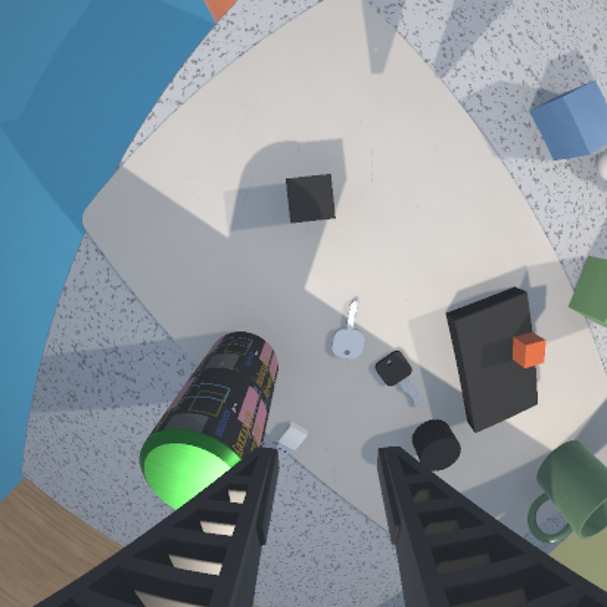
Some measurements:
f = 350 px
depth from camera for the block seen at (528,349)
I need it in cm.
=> 21.4 centimeters.
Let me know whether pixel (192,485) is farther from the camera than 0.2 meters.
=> No.
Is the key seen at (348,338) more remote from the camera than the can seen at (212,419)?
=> Yes.
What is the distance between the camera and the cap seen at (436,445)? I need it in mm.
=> 246 millimeters.
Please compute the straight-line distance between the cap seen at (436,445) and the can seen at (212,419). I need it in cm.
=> 18.7 centimeters.
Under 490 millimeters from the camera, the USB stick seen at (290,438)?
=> Yes.
